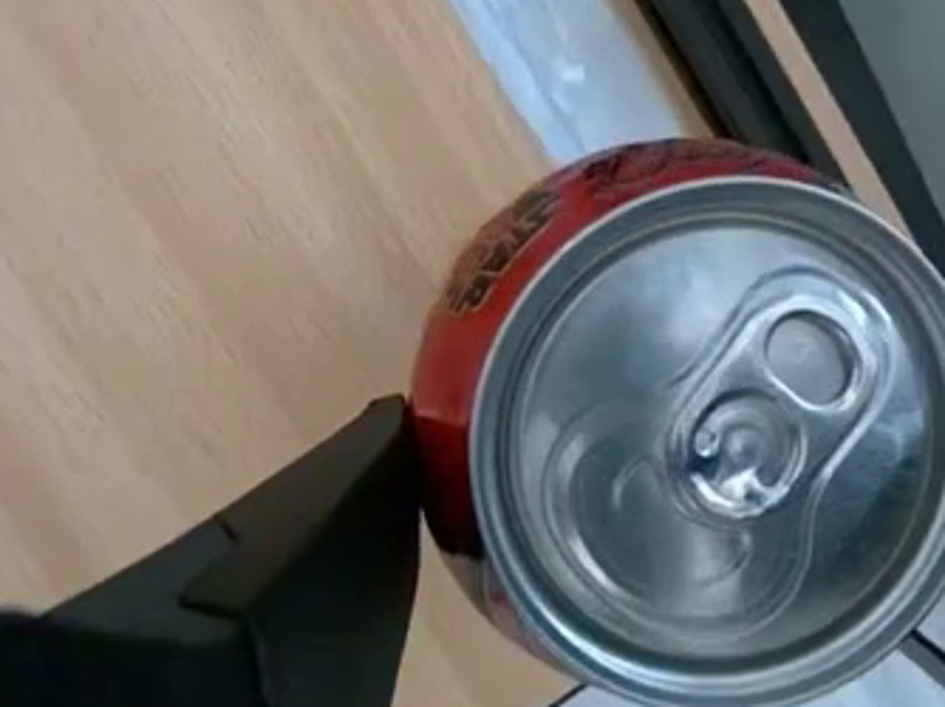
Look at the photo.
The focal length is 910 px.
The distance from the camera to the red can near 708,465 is ten centimetres.
